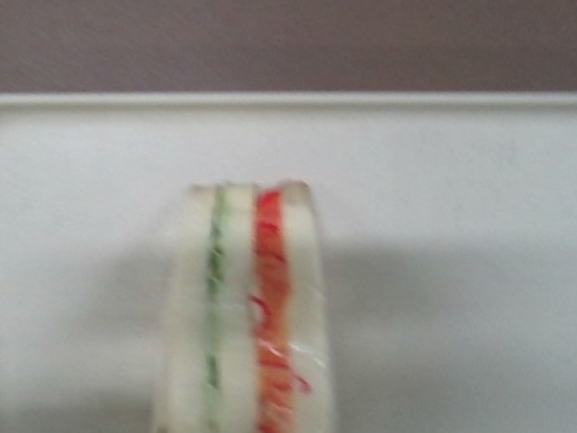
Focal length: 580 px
**Which lies at a shorter distance from the camera: the point at x=235, y=208 or the point at x=128, y=371?**
The point at x=235, y=208.

**depth from camera for the point at x=571, y=365**
Around 25.7 cm.

**Camera-to-point at x=83, y=398 range?**
Around 23.1 cm.

**Is the gap between the camera and the point at x=28, y=97 smaller than 10 cm? Answer yes or no.**
No.

**What's the spatial distance between the point at x=128, y=371 and the point at x=571, y=365?**
Around 19.2 cm.

**Can you tell how far the point at x=436, y=217 is from the camera?**
Around 24.5 cm.

